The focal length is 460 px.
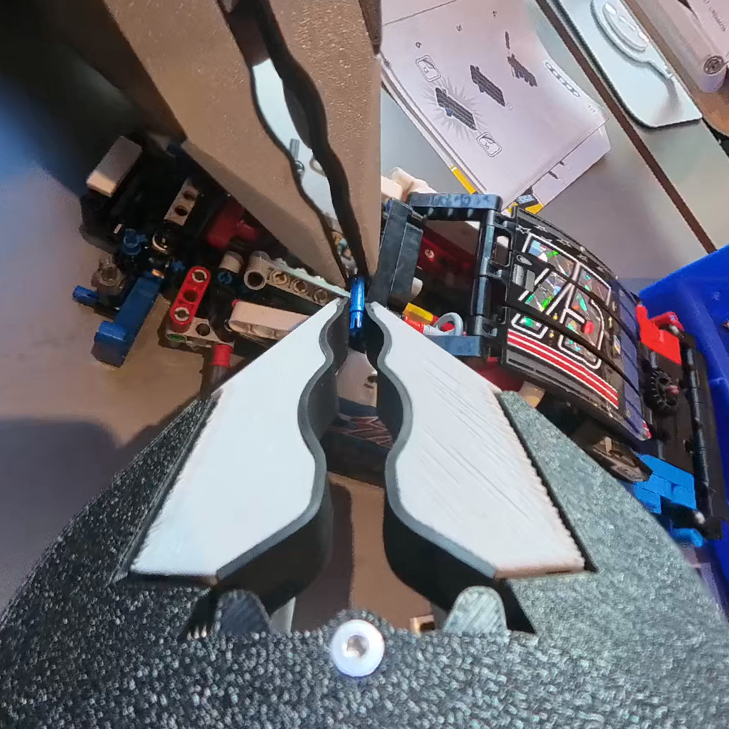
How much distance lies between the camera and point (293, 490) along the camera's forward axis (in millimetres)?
76

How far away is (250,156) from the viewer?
0.422 feet

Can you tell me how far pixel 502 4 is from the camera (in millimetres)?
351

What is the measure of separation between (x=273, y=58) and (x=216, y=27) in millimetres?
19

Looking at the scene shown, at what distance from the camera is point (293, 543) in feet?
0.225

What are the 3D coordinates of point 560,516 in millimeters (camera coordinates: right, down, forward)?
(30, 23, 72)

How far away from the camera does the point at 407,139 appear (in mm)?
271

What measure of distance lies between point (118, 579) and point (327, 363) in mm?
58

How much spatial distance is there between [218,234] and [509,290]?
103mm

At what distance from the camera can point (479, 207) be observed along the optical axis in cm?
17.5

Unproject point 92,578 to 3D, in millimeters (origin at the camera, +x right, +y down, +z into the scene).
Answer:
(-37, 29, 63)

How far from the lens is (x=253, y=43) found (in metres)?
0.157

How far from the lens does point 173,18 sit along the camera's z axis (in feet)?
0.374

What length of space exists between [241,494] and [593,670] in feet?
0.171

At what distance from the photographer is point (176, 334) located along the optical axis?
158 millimetres

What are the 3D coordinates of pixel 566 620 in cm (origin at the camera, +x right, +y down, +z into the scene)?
(2.5, 3.2, 5.9)
